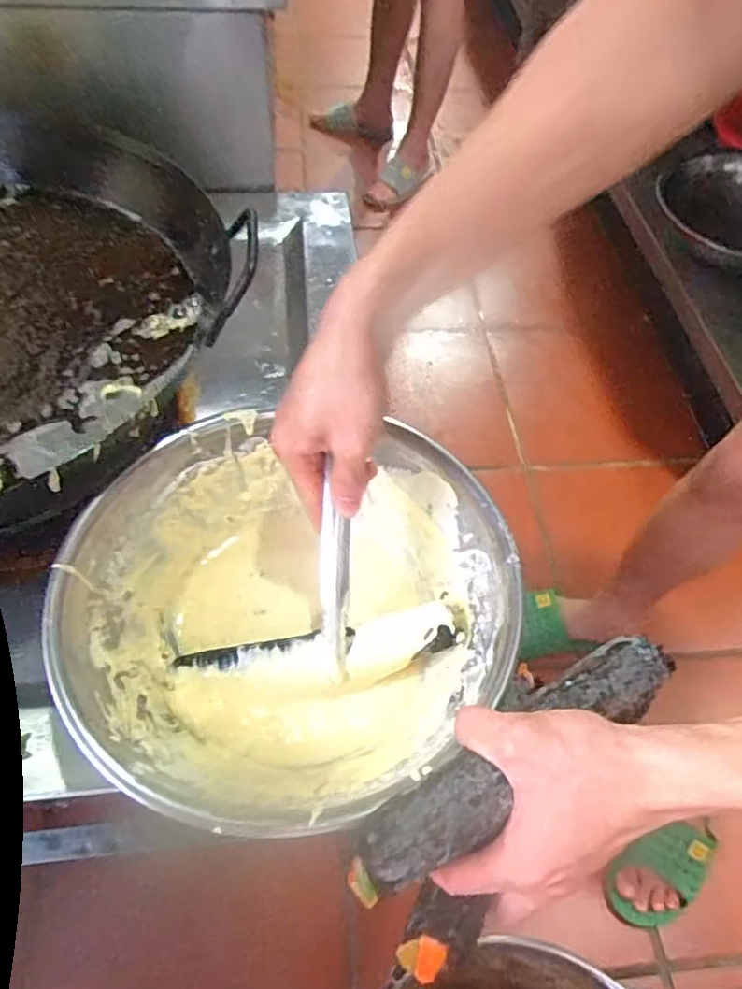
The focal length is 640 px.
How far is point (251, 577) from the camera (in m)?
0.380
